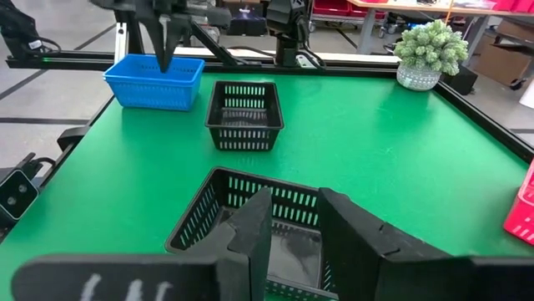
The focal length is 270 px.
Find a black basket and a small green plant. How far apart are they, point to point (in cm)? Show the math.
Black basket: pixel (244, 119), depth: about 47.9 cm
Small green plant: pixel (432, 47), depth: about 55.7 cm
Gap in the image plane: about 41.5 cm
Depth gap = 55.7 - 47.9 = 7.8 cm
Straight-line distance = sqrt(gap in the image plane^2 + depth gap^2) = sqrt(41.5^2 + 7.8^2) = 42.2 cm
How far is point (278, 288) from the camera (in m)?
0.228
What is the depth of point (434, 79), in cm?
59.5
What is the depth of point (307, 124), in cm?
48.4
